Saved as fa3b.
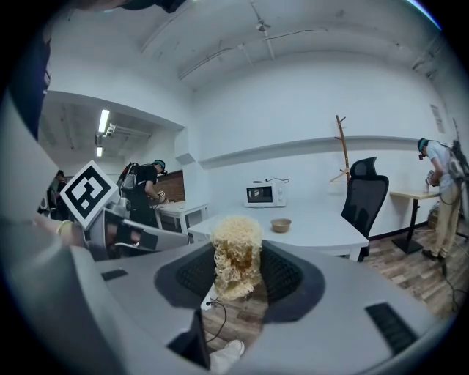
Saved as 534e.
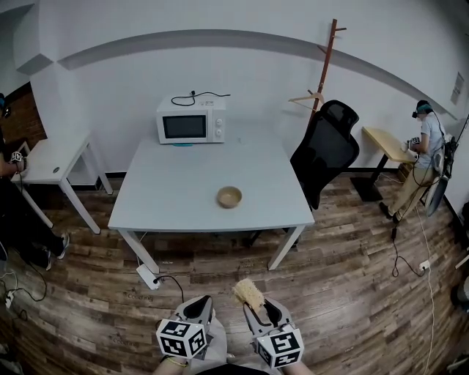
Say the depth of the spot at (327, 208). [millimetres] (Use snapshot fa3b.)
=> The spot at (327, 208) has a depth from the camera of 759mm.
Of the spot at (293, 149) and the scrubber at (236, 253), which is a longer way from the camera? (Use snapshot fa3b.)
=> Depth comparison of the spot at (293, 149) and the scrubber at (236, 253): the farther is the spot at (293, 149).
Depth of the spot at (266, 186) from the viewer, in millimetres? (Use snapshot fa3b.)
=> The camera depth at the spot at (266, 186) is 1078mm.
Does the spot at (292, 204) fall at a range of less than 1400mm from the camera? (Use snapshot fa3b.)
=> yes
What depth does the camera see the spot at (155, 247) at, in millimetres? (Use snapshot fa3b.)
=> The range from the camera to the spot at (155, 247) is 119mm.
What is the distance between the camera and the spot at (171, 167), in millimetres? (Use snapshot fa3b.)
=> The z-distance from the camera to the spot at (171, 167) is 2438mm.
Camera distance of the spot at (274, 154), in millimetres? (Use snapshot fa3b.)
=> The spot at (274, 154) is at a depth of 1488mm.
